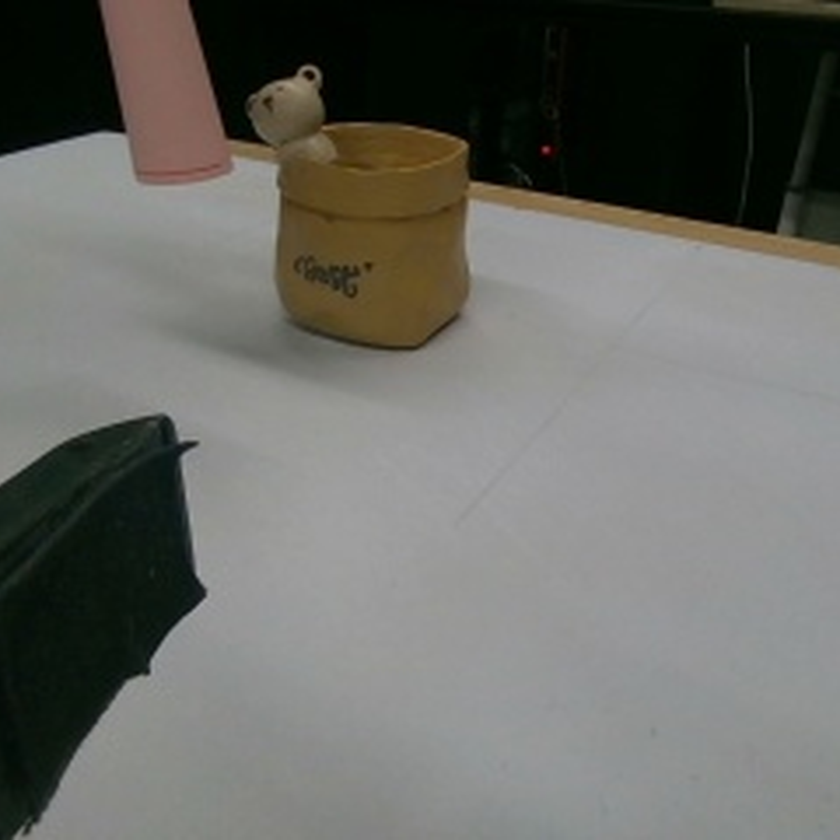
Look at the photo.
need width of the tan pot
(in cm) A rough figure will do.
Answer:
Roughly 8cm.
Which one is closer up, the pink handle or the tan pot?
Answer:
The pink handle.
